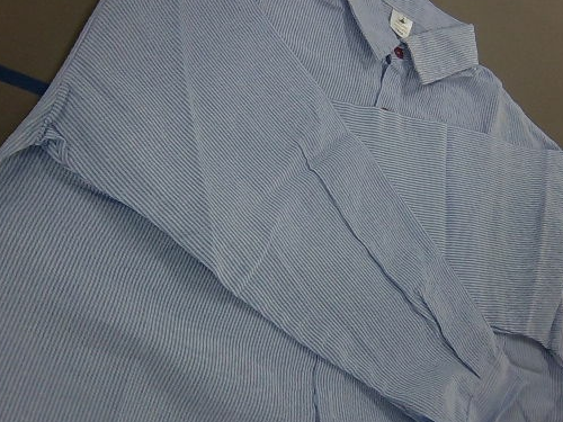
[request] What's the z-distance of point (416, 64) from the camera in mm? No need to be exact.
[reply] approx. 499 mm
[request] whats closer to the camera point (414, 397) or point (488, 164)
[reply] point (414, 397)
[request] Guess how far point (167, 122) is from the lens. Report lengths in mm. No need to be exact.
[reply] approx. 371 mm
